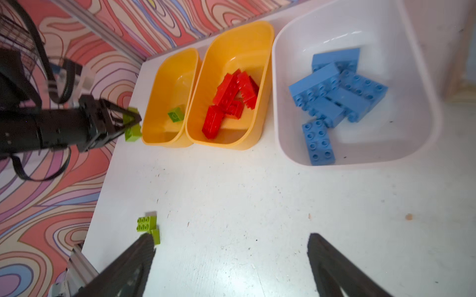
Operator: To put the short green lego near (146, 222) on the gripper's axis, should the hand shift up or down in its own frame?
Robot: You'd move down.
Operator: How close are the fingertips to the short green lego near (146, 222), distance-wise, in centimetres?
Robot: Around 39.2 centimetres, I'd say.
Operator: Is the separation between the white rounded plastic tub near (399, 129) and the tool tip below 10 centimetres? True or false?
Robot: false
